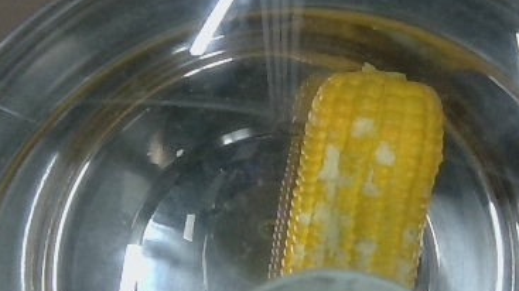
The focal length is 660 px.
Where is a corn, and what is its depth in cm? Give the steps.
Pixel: (372, 141)
Edge pixels: (298, 164), (430, 190)
Size in the image = √((430 - 298)² + (190 - 164)²) = 135 px
Physical size ≈ 4.7 cm
Depth = focal length · physical size / size in the image = 660 · 4.7 / 135 = 23.0 cm
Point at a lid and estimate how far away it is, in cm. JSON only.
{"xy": [86, 208], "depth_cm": 25.0}
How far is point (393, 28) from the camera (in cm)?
20.0
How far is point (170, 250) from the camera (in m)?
0.282
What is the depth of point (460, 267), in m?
0.268
